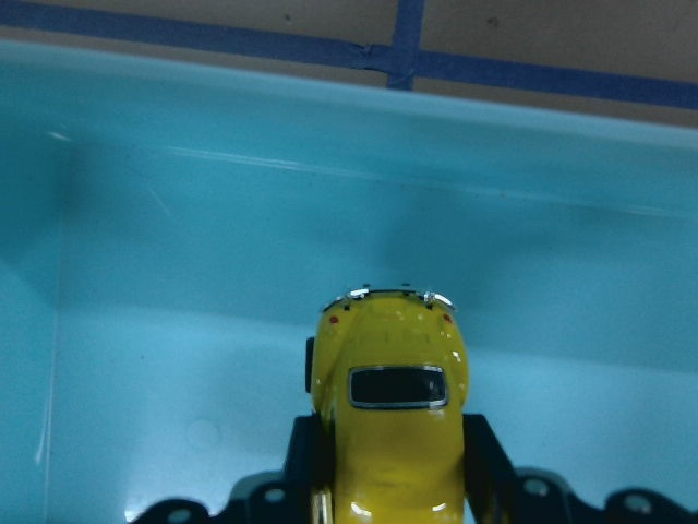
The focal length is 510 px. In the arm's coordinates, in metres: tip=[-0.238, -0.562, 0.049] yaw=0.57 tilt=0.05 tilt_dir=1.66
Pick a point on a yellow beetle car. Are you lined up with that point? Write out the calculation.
Yellow beetle car: at (393, 404)
Spot straight below the gripper: (388, 444)
Offset right in the picture ≈ 0.000 m
Offset up in the picture ≈ 0.022 m
Picture right, in the arm's axes = (cos(yaw), sin(yaw)) = (cos(0.57), sin(0.57)) = (0.842, 0.540)
Picture up, in the arm's axes = (-sin(yaw), cos(yaw)) = (-0.540, 0.842)
Move = offset right · picture right + offset up · picture up = 0.000 · (0.842, 0.540) + 0.022 · (-0.540, 0.842) = (-0.012, 0.019) m
Goal = tip + move = (-0.238, -0.562) + (-0.012, 0.019) = (-0.250, -0.543) m
Length of the move = √((-0.012)² + 0.019²) = 0.022 m
Lined up (within 0.02 m)? 0.022 ≥ 0.02, so no
